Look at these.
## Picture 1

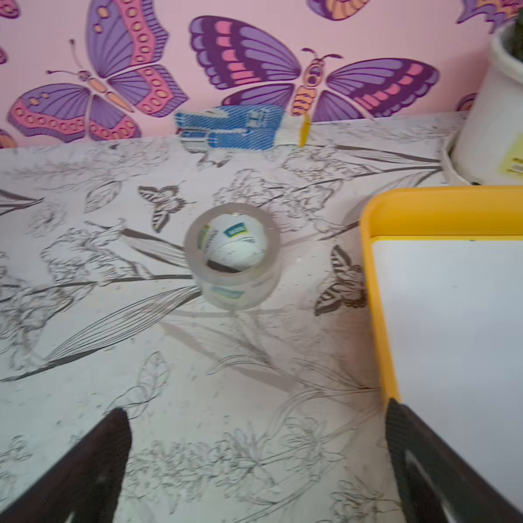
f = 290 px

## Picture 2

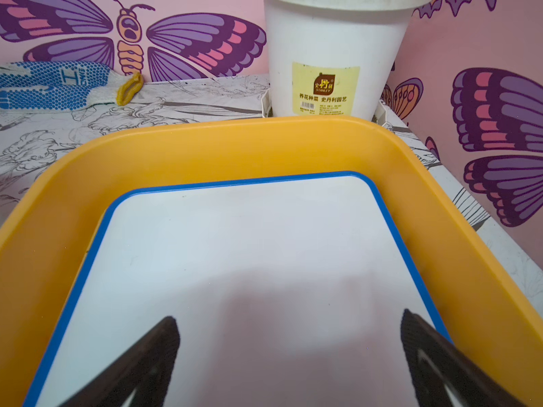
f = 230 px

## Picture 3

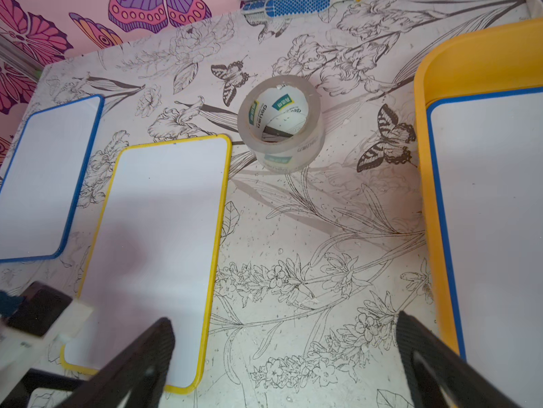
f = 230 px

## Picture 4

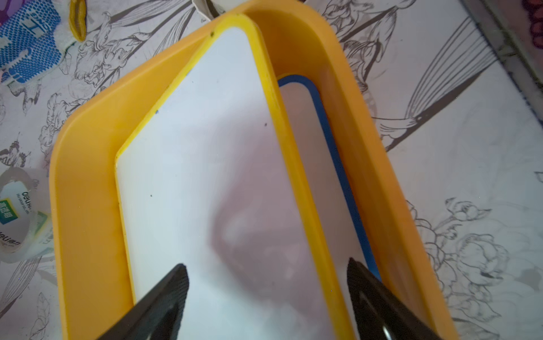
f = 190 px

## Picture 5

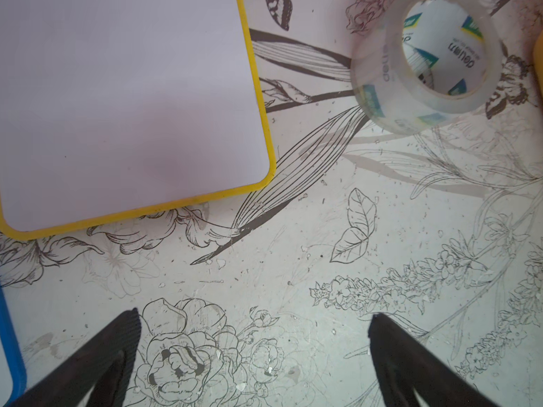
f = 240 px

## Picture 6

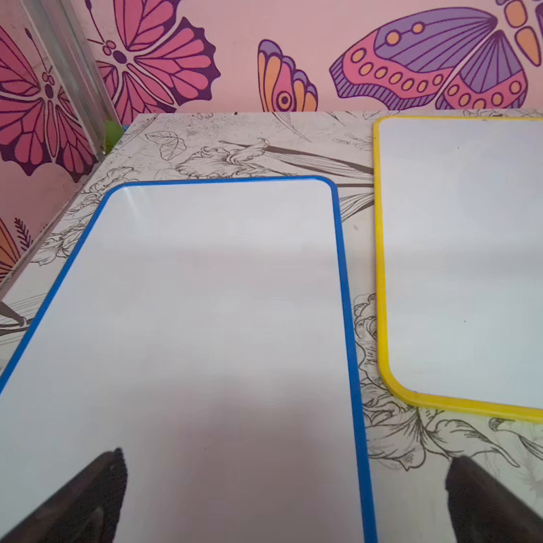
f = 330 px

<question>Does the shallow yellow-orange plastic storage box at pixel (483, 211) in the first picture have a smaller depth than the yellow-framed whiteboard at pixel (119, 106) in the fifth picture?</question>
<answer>No</answer>
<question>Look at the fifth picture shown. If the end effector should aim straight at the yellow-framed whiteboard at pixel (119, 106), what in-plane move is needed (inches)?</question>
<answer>Left 4.3 in, then up 2.3 in</answer>
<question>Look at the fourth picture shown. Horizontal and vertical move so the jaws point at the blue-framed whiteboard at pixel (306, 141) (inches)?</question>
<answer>Right 1.1 in, then up 1.6 in</answer>
